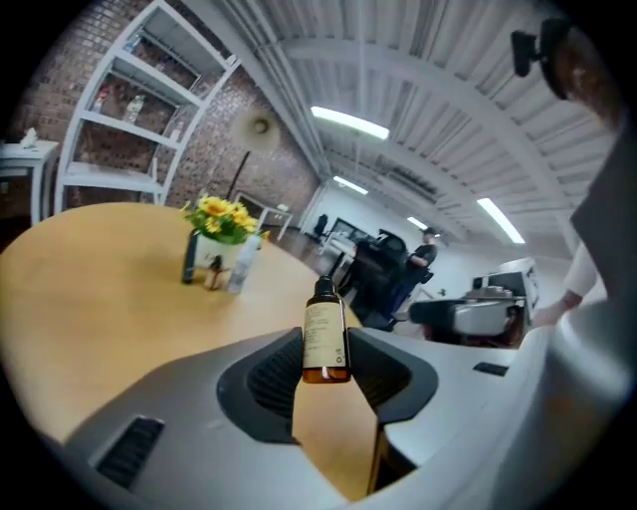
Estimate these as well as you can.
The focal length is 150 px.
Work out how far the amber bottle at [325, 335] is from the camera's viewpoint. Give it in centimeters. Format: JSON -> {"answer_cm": 9.1}
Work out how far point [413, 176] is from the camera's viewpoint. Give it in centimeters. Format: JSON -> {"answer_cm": 314.5}
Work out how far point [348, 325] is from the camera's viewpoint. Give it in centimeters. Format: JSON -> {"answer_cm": 45.9}
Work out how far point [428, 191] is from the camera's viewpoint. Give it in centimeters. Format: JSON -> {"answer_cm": 330.2}
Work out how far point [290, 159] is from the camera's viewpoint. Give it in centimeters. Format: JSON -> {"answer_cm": 345.0}
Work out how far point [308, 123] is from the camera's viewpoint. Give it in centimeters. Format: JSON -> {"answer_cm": 254.6}
